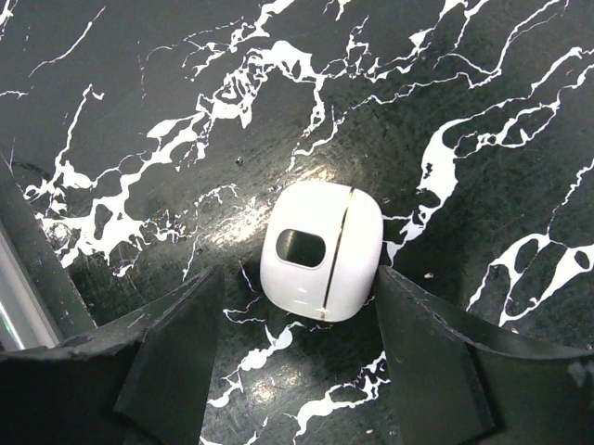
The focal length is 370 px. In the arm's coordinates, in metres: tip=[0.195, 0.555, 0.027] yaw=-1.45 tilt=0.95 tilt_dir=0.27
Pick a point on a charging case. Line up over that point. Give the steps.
Charging case: pixel (322, 250)
Where the gripper would land: (296, 273)
Error right in the image ≈ 0.013 m
Error up in the image ≈ 0.009 m
Image right, in the arm's axes = (cos(yaw), sin(yaw)) = (cos(-1.45), sin(-1.45)) = (0.121, -0.993)
Image up, in the arm's axes = (-sin(yaw), cos(yaw)) = (0.993, 0.121)
Move = error right × image right + error up × image up = 0.013 × (0.121, -0.993) + 0.009 × (0.993, 0.121) = (0.011, -0.012) m
New position = tip + move = (0.195, 0.555) + (0.011, -0.012) = (0.206, 0.543) m
Length of the move = √(0.011² + (-0.012)²) = 0.016 m
Lined up already (within 0.02 m)? 0.016 < 0.02, so yes
